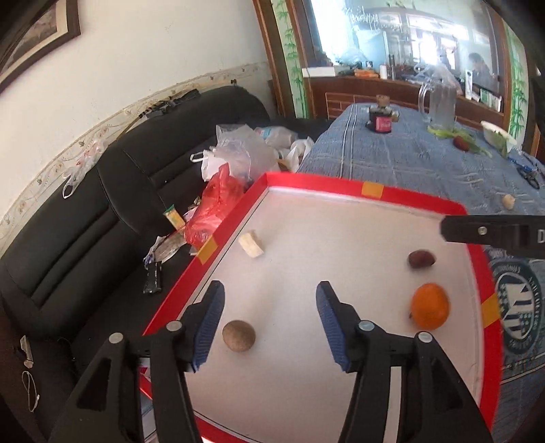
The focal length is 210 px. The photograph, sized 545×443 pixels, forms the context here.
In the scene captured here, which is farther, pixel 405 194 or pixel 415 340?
pixel 405 194

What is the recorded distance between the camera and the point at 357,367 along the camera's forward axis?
6.1 centimetres

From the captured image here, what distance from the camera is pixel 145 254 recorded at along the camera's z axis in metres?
0.750

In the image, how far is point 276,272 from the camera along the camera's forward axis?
17.6 cm

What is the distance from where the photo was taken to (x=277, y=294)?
161mm

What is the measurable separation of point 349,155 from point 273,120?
3.690ft

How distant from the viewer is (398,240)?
0.599 feet

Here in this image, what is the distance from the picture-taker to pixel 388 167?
29.2 centimetres

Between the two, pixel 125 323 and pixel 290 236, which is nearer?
pixel 290 236

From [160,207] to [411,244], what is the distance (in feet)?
2.854

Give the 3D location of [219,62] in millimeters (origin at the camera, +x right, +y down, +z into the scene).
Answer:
(-342, -1116, 1038)

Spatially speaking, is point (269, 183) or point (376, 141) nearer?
point (269, 183)

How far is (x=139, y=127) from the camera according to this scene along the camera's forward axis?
746mm

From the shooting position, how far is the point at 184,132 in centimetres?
85.3

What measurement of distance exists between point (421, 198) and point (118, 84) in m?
1.269

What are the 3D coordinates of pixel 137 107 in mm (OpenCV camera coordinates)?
(-698, -644, 797)

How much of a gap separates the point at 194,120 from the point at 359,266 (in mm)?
1019
